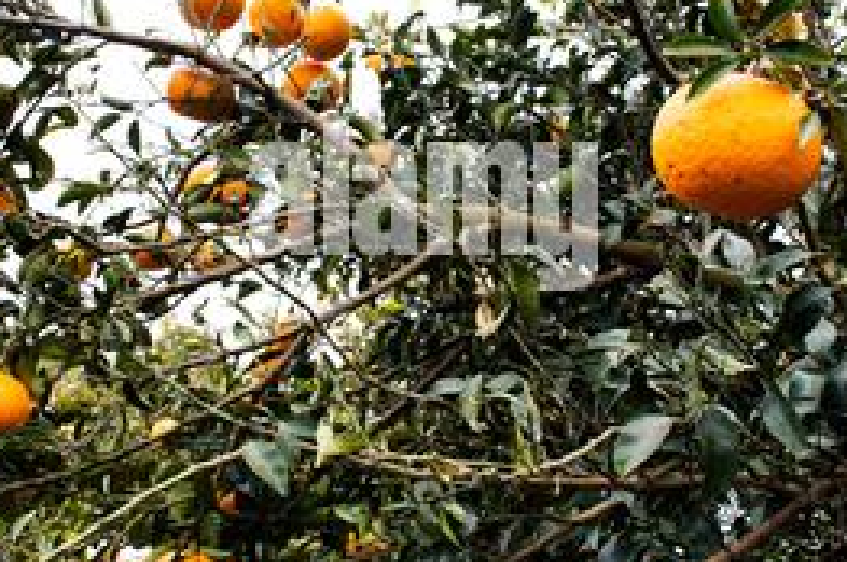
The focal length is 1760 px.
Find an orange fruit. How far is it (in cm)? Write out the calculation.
Position in the image: (735, 146)
Opposite edges: (651, 143), (819, 153)
Apparent size = sqrt((819 - 651)^2 + (153 - 143)^2) = 168 px
Actual size: about 8.7 cm
Distance from the camera = focal length * actual size / apparent size = 1760 * 8.7 / 168 = 91.1 cm
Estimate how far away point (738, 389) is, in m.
1.137
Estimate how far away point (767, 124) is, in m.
0.903
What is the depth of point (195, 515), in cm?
123.5
